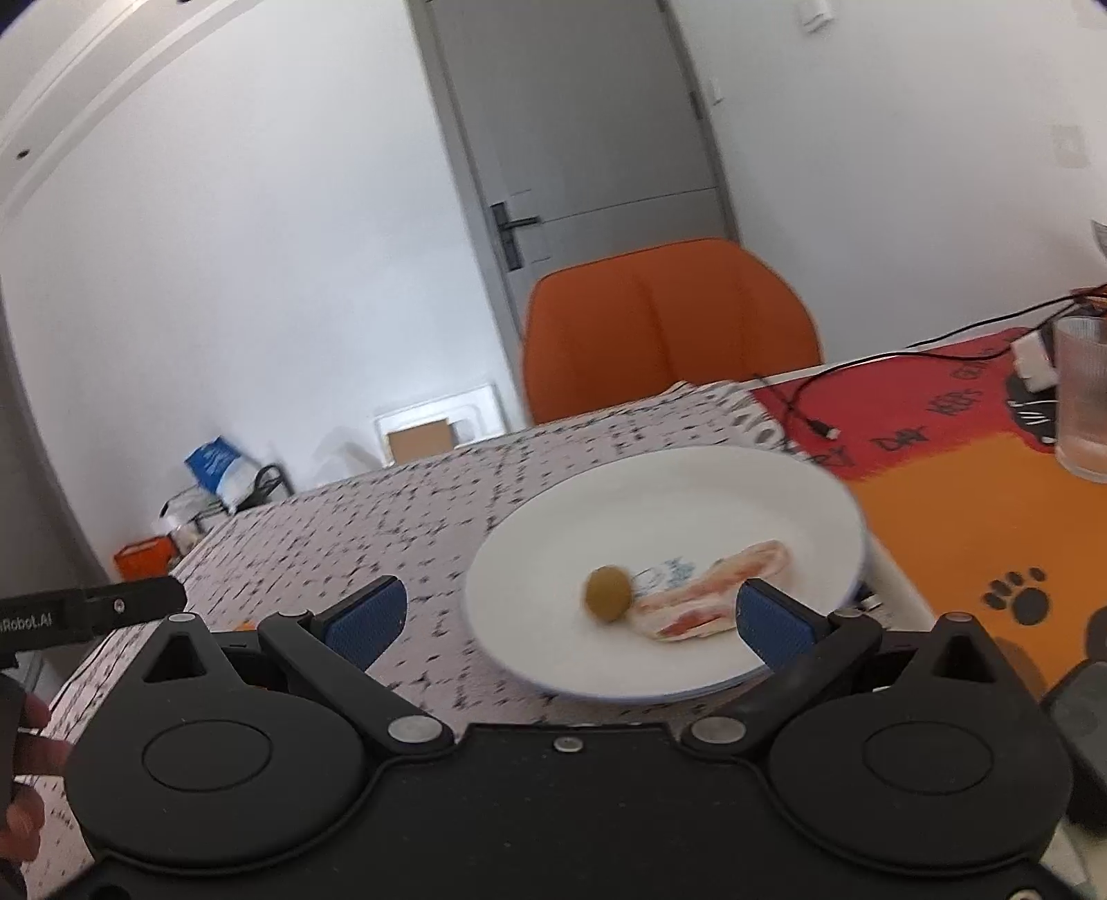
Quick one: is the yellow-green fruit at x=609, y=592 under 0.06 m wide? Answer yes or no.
yes
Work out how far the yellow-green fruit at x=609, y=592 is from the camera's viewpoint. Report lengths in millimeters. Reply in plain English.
The camera sees the yellow-green fruit at x=609, y=592 at a depth of 247 mm.
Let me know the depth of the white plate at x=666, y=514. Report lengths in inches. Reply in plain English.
The distance between the lens and the white plate at x=666, y=514 is 12.5 in.
